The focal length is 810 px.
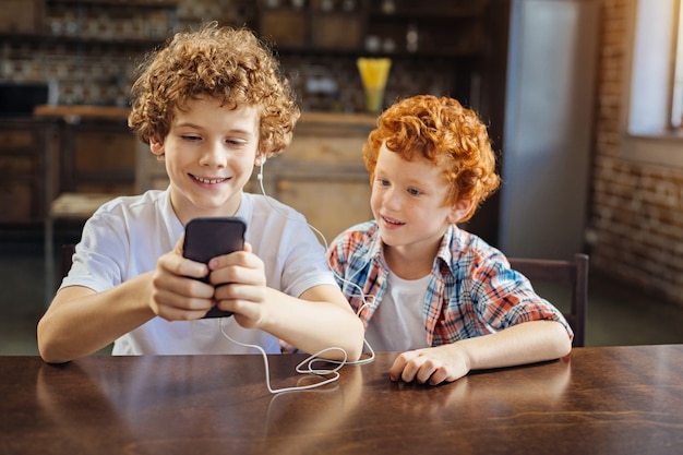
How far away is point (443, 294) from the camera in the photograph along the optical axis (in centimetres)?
147

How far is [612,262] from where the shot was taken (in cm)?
519

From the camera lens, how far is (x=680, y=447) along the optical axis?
0.87m

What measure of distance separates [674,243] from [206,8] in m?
4.24

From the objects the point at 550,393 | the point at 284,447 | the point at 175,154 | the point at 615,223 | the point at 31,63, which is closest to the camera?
the point at 284,447

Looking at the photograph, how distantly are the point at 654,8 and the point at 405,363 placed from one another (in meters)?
4.46

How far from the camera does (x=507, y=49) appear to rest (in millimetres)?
5574

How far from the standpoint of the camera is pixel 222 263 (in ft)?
2.99

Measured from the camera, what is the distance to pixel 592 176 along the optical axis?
5.52 meters

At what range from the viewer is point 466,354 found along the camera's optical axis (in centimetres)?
112

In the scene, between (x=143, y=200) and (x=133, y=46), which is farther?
(x=133, y=46)

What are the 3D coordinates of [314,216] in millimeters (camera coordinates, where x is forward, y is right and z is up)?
(4055, -134, 55)

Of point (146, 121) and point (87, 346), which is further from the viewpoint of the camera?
point (146, 121)

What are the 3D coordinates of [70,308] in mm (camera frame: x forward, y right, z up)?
(1083, -364, -109)

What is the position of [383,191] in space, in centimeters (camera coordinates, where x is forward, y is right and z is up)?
(146, 8, 7)

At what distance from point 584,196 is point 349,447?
497 centimetres

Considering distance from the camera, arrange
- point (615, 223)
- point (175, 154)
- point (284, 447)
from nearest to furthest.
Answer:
point (284, 447) < point (175, 154) < point (615, 223)

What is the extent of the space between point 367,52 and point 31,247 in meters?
3.06

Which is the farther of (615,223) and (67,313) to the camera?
(615,223)

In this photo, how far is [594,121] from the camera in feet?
18.0

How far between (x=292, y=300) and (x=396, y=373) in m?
0.17

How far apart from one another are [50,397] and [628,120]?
463 cm

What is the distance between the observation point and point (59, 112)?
14.1 feet
